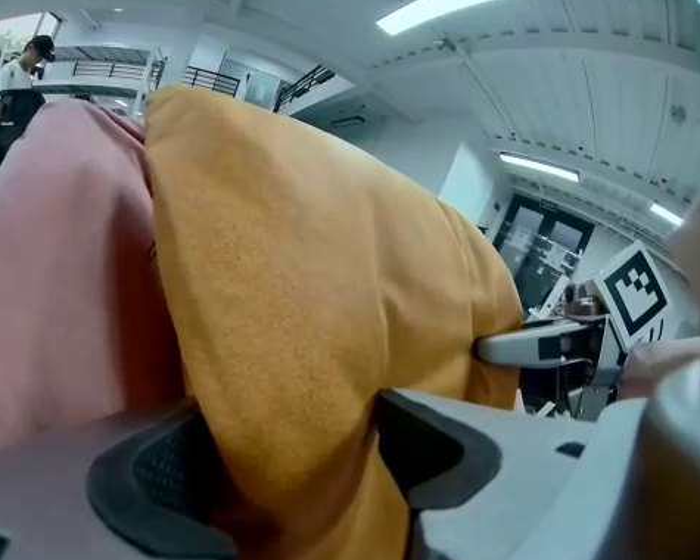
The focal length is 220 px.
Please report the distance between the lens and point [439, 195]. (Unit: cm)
327.4 cm

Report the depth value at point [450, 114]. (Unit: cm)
310.0 cm

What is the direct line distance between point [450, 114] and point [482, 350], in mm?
4274 mm

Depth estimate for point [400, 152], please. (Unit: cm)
383.1 cm

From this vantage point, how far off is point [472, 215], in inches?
156.0 in

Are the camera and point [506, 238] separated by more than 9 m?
no

